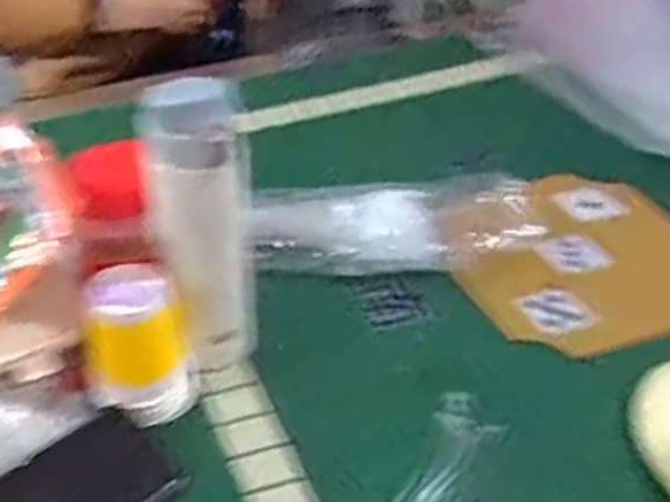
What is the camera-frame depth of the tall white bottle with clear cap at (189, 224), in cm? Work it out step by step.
Edge pixels: (183, 79), (225, 367)
True span parallel to the image plane ≈ 21.1 cm
Span in the image = √((225 − 183)² + (367 − 79)²) = 291 px
Focal length ≈ 870 px
Distance from the camera = focal length × true span / span in the image = 870 × 21.1 / 291 = 63.1 cm
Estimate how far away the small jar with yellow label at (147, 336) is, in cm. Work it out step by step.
Edge pixels: (140, 263), (141, 427)
True span parallel to the image plane ≈ 11.9 cm
Span in the image = √((141 − 140)² + (427 − 263)²) = 164 px
Distance from the camera = focal length × true span / span in the image = 870 × 11.9 / 164 = 63.1 cm
